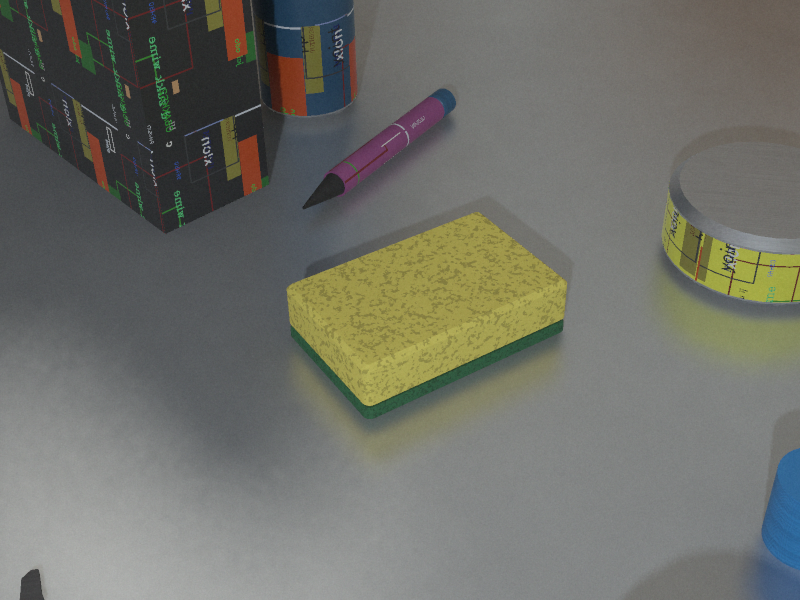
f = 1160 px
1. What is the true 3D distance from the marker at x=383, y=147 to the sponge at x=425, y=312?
0.152 m.
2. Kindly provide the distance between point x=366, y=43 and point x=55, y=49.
0.211 m.
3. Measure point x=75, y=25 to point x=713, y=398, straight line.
0.318 m.
